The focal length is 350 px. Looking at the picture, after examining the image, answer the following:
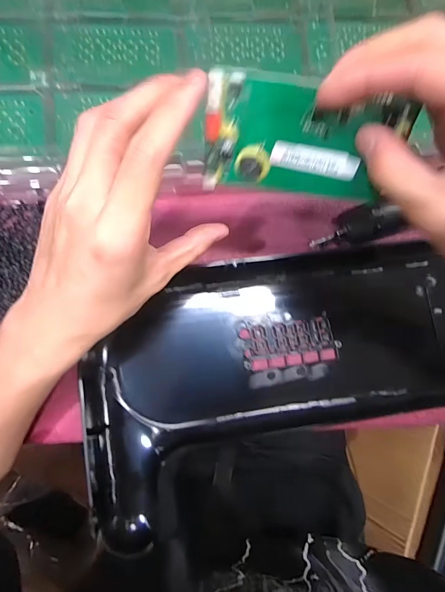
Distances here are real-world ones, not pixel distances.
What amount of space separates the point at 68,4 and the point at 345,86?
30.1 cm

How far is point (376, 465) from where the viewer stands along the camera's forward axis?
59.9cm

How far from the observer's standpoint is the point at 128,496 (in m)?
0.27

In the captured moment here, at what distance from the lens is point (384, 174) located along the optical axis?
168 mm

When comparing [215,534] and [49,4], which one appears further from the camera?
[215,534]

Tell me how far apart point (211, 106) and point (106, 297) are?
0.367ft

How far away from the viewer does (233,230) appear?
0.32m

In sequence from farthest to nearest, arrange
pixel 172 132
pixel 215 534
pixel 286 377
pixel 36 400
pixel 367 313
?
pixel 215 534 → pixel 367 313 → pixel 286 377 → pixel 36 400 → pixel 172 132

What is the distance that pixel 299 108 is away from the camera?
0.18m

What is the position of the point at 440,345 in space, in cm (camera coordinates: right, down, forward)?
(21.8, 4.9, 34.7)

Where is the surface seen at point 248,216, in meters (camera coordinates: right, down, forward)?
(0.025, -0.074, 0.325)

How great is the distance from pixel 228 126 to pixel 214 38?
0.657ft

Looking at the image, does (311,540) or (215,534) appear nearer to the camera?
(311,540)

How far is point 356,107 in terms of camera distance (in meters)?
0.17

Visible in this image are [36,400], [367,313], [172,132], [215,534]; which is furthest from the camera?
[215,534]

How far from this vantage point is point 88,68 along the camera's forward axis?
304 millimetres

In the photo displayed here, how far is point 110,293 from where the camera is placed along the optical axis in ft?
0.60

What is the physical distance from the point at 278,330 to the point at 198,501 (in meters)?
0.28

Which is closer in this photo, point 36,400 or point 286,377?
point 36,400

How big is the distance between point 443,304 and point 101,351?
1.066 feet

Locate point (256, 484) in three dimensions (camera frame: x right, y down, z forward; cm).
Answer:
(4.4, 24.5, 45.1)

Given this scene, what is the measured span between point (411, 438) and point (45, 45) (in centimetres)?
70.6

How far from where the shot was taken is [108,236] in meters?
0.16
